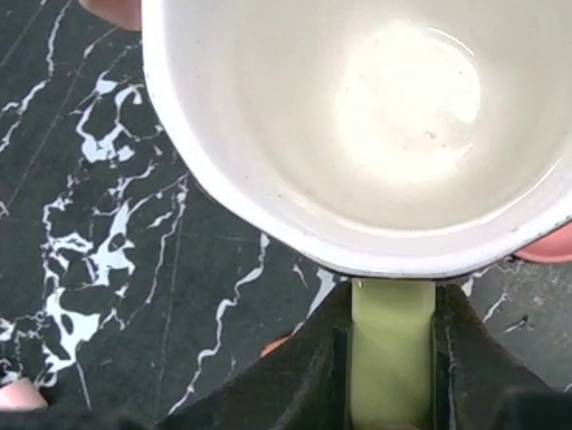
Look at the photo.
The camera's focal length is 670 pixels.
From the viewpoint of this photo, the point at (x=422, y=47) is 4.8 inches away.
Going straight from the point at (x=8, y=401) to the point at (x=422, y=47) covers 10.3 inches.
The depth of the point at (x=254, y=140) is 4.6 inches.
